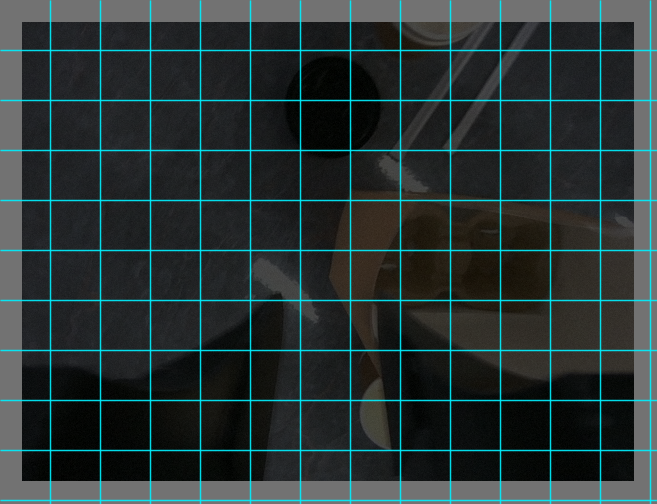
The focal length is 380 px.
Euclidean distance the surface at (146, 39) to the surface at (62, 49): 75 mm.
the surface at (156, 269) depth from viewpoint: 387 mm.
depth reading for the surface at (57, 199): 364 mm.
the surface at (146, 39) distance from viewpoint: 347 mm.
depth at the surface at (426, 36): 277 mm.
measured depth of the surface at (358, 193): 378 mm.
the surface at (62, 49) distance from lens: 341 mm.
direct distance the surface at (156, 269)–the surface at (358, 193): 222 mm.
